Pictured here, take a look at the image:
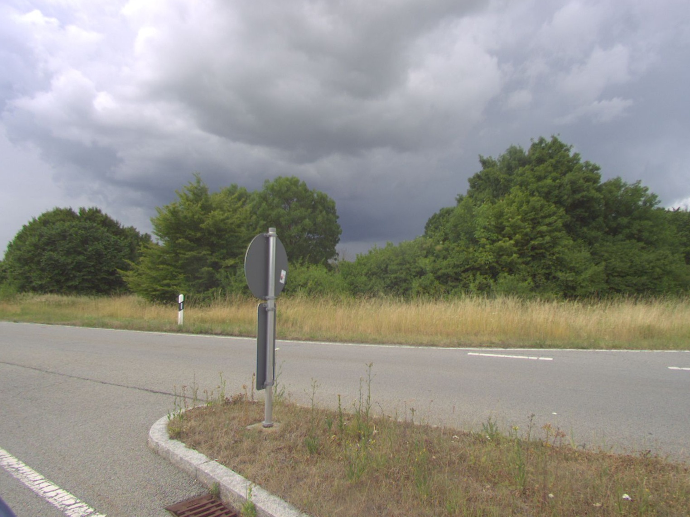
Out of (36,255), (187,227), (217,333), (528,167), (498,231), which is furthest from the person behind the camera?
(36,255)

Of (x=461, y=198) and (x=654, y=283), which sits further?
(x=461, y=198)

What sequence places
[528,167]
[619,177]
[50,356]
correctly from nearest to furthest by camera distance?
[50,356] < [528,167] < [619,177]

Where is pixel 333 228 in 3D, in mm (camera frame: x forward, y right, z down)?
(29015, -744, -1881)

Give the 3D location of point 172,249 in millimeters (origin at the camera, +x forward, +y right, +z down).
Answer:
(22638, -8718, -427)

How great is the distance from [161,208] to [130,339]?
1076 centimetres

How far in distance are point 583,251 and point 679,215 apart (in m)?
11.5

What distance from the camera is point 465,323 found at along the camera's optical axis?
12848 mm

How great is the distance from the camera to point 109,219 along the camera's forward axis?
1726 inches

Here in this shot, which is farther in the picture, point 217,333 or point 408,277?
point 408,277

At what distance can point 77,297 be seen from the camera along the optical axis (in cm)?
3271

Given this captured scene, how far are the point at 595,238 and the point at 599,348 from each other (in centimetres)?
1788

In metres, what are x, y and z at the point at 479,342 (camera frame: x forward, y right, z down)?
(11.01, 3.24, 1.98)

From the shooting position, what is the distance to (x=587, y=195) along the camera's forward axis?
2489 cm

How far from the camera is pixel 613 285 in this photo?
76.7 feet

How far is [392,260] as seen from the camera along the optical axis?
2419 centimetres

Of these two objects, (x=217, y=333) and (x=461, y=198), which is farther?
(x=461, y=198)

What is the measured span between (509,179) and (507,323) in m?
16.9

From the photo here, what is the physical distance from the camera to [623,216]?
2720 centimetres

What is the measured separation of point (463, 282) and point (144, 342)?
641 inches

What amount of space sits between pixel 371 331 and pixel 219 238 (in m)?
12.4

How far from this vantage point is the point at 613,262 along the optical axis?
78.0ft

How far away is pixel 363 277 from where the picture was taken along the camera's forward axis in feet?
76.1
